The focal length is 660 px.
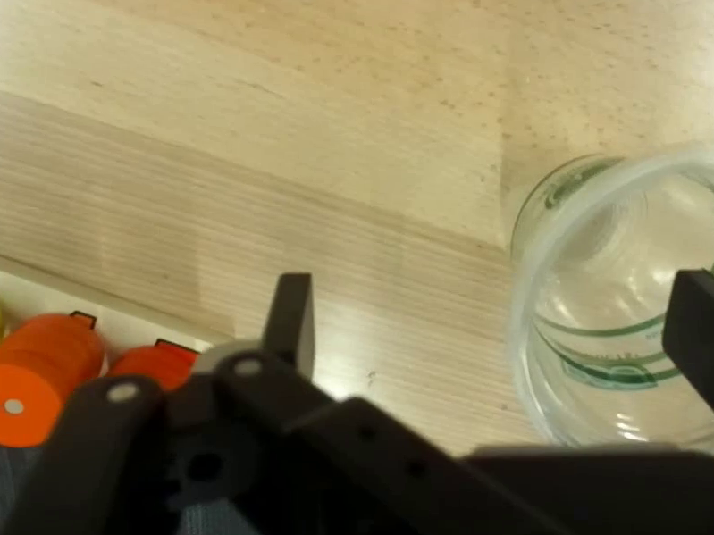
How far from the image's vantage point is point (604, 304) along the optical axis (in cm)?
28.1

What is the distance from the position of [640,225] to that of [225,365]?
0.216 m

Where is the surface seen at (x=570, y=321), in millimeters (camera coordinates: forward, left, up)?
(283, -94, -24)

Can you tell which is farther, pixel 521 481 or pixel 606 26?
pixel 606 26

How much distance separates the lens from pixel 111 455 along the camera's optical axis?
90mm

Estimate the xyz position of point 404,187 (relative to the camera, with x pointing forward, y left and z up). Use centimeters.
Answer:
(27.2, -2.0, 3.3)

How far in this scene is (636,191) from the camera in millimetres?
263

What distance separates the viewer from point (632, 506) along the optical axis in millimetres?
81

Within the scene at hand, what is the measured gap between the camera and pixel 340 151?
269 millimetres

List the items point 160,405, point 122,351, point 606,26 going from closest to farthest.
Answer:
point 160,405, point 606,26, point 122,351

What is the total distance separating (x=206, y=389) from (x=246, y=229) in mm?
174

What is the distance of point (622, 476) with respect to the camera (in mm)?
86

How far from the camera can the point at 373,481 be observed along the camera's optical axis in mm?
78

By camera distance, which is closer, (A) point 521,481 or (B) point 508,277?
(A) point 521,481

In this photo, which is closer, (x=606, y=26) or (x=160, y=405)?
(x=160, y=405)

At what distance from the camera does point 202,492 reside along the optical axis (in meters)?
0.107

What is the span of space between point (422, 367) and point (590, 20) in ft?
0.524

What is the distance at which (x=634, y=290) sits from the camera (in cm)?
27.9

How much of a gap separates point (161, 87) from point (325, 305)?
111 millimetres

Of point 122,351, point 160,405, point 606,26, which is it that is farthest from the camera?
point 122,351

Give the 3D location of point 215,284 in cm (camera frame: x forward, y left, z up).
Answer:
(28.8, 6.1, -0.7)

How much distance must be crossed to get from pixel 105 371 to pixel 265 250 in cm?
8.4

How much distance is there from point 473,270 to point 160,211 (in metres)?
0.135
